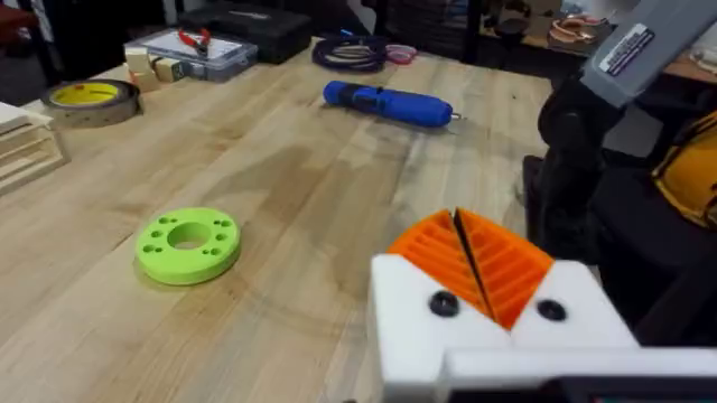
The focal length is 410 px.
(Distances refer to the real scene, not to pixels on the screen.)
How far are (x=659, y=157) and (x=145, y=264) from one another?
5.494ft

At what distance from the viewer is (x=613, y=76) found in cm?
36.3

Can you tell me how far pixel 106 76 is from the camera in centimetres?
67.4

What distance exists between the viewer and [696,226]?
1.247m

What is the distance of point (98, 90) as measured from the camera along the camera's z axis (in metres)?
0.589

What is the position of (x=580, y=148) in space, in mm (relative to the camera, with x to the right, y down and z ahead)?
(219, -56, 397)

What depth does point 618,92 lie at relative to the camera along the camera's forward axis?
36.4 cm

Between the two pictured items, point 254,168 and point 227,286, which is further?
point 254,168

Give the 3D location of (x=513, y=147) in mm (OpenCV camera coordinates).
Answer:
(237, -87, 610)

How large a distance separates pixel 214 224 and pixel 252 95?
0.350 metres

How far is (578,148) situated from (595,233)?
0.351 feet

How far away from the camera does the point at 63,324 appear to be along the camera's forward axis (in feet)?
1.019

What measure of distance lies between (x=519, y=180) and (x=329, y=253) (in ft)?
0.948

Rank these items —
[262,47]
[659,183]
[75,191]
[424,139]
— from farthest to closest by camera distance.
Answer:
1. [659,183]
2. [262,47]
3. [424,139]
4. [75,191]

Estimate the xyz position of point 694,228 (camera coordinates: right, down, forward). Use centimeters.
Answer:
(102.4, 7.1, 123.3)

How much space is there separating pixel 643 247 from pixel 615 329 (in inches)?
49.67

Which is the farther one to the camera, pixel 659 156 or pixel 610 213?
pixel 659 156

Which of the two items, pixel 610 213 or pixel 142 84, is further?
pixel 610 213

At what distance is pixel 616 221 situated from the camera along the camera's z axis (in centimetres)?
123.9

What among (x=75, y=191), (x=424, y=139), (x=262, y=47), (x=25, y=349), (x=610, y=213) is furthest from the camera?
(x=610, y=213)

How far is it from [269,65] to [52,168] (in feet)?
1.429

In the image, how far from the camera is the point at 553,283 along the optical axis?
0.149 metres

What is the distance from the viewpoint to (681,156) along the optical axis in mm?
1331
